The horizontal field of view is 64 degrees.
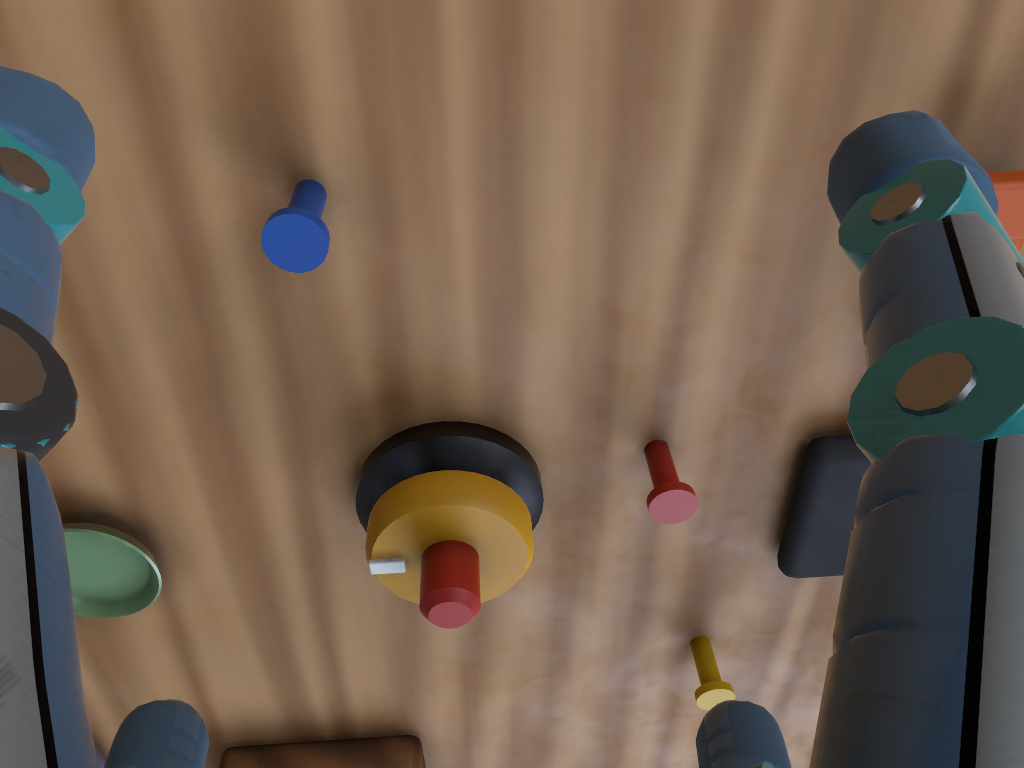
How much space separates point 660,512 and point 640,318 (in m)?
0.088

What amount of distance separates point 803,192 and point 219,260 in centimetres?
22.6

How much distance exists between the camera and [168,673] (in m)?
0.480

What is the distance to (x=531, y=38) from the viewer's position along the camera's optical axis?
0.273 m

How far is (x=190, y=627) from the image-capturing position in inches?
17.92

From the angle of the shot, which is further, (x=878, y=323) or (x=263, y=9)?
(x=263, y=9)

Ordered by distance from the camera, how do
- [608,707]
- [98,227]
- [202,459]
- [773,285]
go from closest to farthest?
[98,227], [773,285], [202,459], [608,707]

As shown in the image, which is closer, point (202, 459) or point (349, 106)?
point (349, 106)

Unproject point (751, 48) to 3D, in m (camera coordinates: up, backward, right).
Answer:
(0.114, -0.279, 0.082)

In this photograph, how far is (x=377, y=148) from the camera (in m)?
0.293

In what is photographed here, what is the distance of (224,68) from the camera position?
0.896 feet

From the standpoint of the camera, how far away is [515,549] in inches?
14.39

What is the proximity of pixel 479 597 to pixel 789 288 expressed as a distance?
18.3 cm

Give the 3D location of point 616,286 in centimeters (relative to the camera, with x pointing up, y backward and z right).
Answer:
(4.0, -33.4, 4.3)

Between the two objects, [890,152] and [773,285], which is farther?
[773,285]

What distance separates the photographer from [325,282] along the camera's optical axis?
1.068 ft

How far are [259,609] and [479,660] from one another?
133mm

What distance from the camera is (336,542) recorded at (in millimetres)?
419

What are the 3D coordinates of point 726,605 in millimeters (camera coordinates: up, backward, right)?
(-128, -471, 123)

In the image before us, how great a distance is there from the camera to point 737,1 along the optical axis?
0.269m

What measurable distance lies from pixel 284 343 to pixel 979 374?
0.310m

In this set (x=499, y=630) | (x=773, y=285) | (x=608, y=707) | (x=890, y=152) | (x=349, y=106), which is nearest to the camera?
(x=890, y=152)

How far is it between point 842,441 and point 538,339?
0.505 ft
